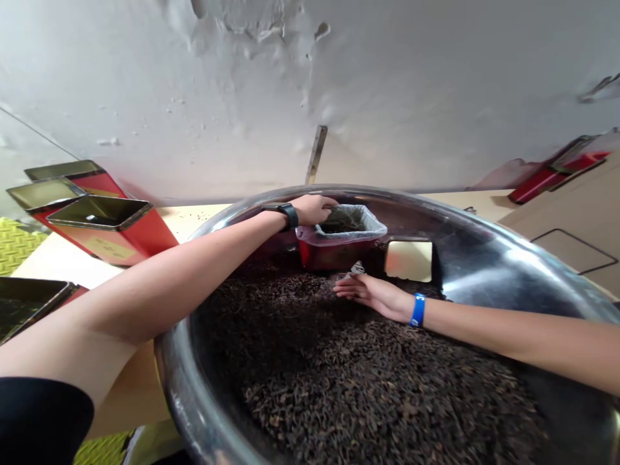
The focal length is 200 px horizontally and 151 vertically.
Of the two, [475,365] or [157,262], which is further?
[475,365]

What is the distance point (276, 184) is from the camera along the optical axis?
677 millimetres

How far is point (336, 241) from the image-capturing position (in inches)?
13.89

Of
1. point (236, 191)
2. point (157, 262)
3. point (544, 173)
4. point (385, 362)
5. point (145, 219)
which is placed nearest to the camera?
point (157, 262)

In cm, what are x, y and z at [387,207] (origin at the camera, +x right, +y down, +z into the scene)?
(19.5, -8.6, 53.9)

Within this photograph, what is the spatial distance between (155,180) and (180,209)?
0.416 ft

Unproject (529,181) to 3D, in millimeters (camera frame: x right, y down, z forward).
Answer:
(913, -283, 935)

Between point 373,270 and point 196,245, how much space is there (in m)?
0.409

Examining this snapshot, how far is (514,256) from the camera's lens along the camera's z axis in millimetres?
387

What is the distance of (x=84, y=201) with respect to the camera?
1.115ft

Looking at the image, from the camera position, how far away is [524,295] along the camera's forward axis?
368mm

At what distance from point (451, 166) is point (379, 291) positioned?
804 mm

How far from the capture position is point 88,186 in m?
0.426

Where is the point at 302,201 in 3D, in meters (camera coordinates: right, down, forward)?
(-0.014, -0.068, 0.338)

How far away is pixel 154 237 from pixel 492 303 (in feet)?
2.195

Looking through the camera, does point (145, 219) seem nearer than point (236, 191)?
Yes

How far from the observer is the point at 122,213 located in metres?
0.414

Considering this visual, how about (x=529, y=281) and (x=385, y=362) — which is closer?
(x=385, y=362)

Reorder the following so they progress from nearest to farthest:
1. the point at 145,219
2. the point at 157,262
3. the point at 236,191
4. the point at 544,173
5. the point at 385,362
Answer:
the point at 157,262, the point at 385,362, the point at 145,219, the point at 236,191, the point at 544,173

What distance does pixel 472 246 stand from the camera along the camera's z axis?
441 mm

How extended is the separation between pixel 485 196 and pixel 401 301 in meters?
0.998

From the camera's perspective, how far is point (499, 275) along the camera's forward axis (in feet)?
1.322

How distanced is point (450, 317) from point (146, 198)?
2.630ft
